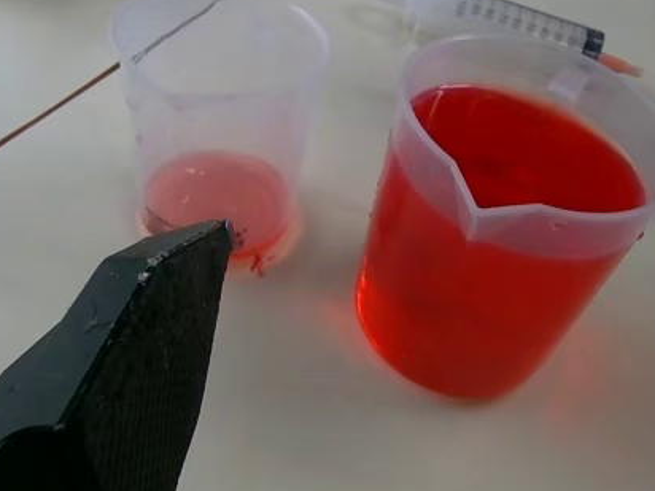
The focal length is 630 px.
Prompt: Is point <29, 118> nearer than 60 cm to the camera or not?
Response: Yep.

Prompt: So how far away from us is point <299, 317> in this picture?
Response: Around 23.8 cm.

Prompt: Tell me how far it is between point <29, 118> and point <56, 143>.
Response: Estimated: 2.3 cm.

